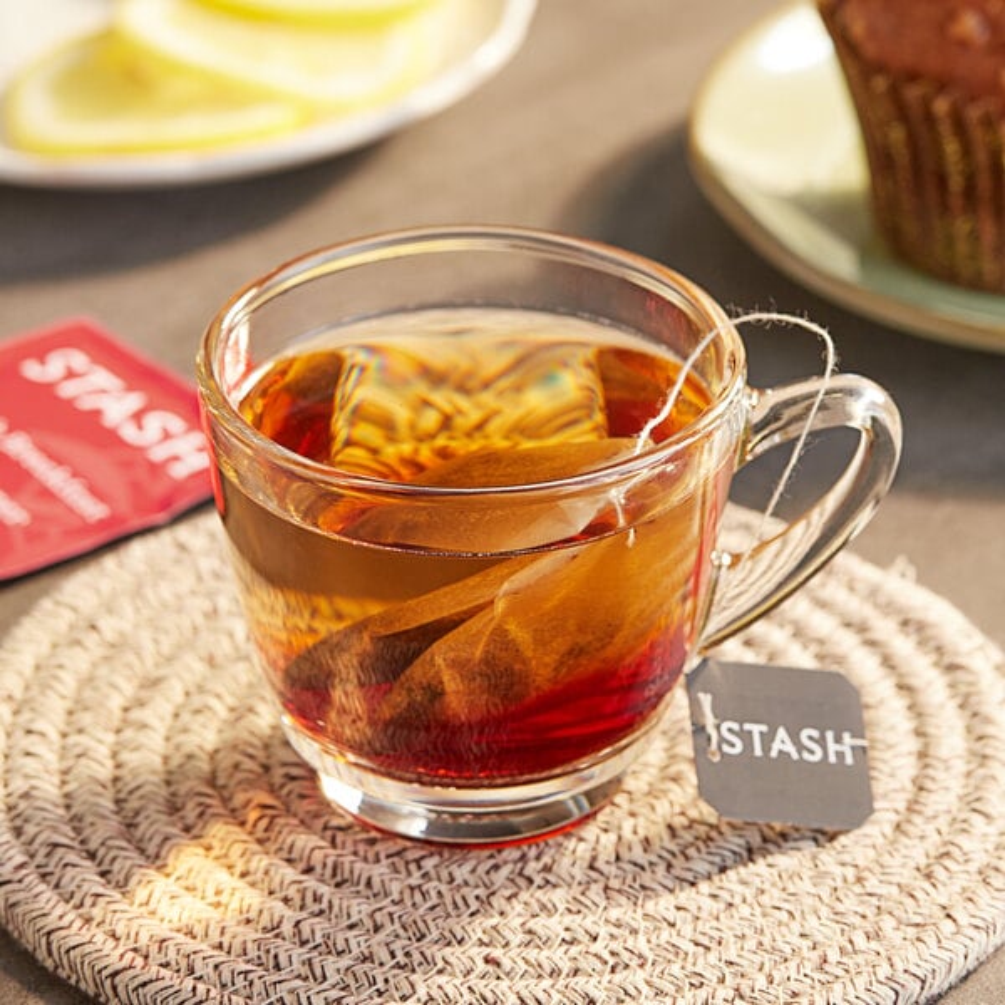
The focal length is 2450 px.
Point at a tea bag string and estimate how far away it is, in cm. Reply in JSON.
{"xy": [809, 416], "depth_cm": 37.1}
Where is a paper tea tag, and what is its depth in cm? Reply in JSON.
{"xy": [779, 744], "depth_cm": 39.2}
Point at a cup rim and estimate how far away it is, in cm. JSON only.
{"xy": [438, 245], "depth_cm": 39.4}
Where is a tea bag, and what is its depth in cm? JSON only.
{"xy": [553, 625], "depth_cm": 35.3}
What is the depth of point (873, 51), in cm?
50.8
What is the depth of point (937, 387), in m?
0.505
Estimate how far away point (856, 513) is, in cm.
38.2
